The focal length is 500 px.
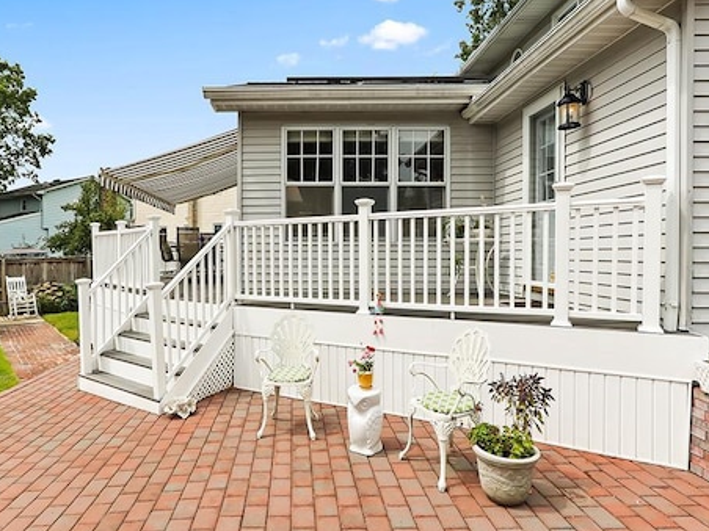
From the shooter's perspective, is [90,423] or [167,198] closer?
[90,423]

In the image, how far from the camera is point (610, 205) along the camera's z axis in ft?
13.7

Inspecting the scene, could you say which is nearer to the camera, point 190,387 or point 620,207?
point 620,207

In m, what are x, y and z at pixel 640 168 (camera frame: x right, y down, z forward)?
(2.59, -0.90, 4.87)

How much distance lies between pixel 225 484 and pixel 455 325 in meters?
2.51

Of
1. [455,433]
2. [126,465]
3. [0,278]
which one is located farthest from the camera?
[0,278]

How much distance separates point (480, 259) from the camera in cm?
454

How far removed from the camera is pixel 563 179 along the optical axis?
20.7 feet

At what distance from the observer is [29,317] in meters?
13.1

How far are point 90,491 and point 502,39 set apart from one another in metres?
9.58

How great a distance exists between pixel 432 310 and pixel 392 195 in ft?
10.1

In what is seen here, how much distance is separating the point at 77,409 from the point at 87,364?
0.89 meters

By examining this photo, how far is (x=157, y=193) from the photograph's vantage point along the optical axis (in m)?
9.87

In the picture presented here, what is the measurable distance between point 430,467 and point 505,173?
16.4ft

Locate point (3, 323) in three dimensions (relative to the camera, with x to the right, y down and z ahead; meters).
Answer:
(-9.20, 1.53, 12.16)

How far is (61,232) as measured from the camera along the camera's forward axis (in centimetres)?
2283

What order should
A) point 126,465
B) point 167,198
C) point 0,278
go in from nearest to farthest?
point 126,465
point 167,198
point 0,278

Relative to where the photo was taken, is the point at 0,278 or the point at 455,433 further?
the point at 0,278

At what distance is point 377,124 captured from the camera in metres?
7.81

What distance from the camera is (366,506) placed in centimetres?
350

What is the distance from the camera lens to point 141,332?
258 inches

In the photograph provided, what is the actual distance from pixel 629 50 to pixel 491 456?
3.97 m

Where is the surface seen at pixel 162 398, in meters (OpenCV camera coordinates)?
(-2.09, 1.44, 5.23)
